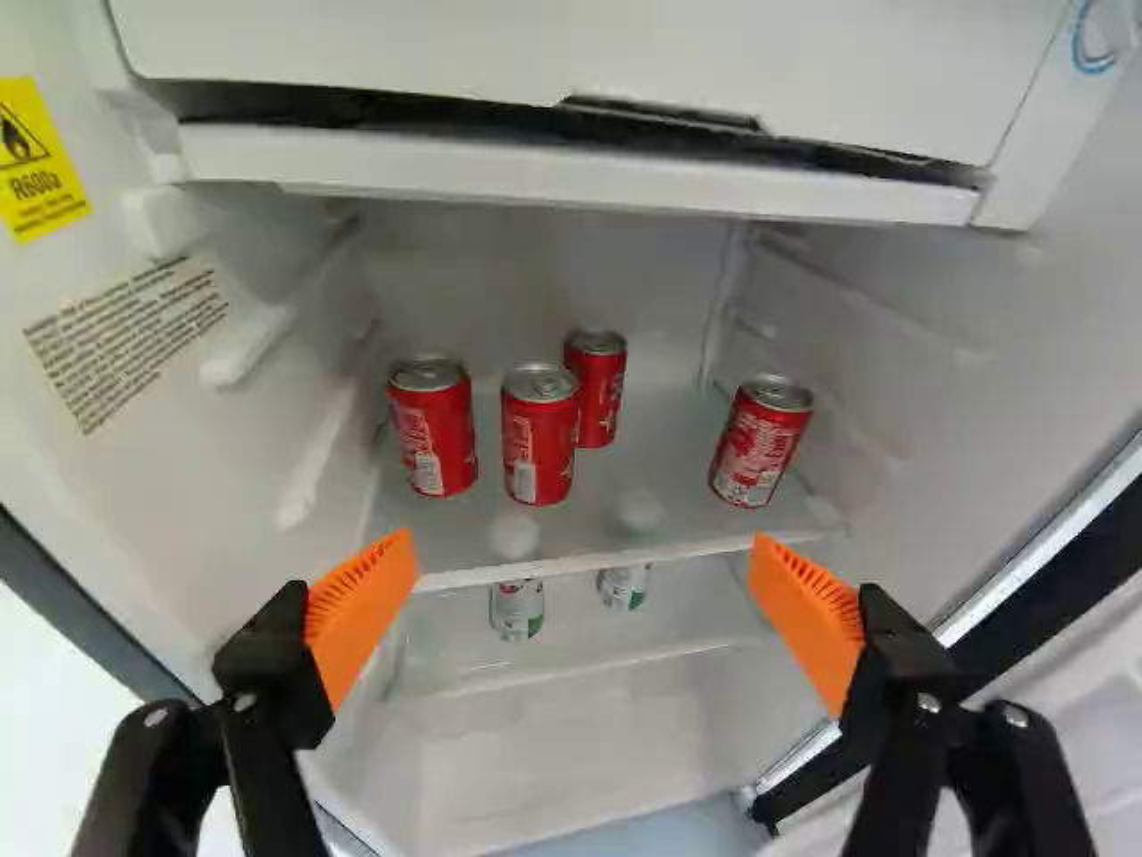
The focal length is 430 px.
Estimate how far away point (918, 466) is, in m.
0.29
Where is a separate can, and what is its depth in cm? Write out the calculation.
Location: (764, 441)
Edges: (730, 505), (784, 378)
Apparent span = sqrt((784 - 730)^2 + (505 - 378)^2) = 138 px
Actual span: about 11.2 cm
Depth = focal length * actual span / apparent span = 430 * 11.2 / 138 = 34.9 cm
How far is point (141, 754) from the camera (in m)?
0.09
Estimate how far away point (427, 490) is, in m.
0.34
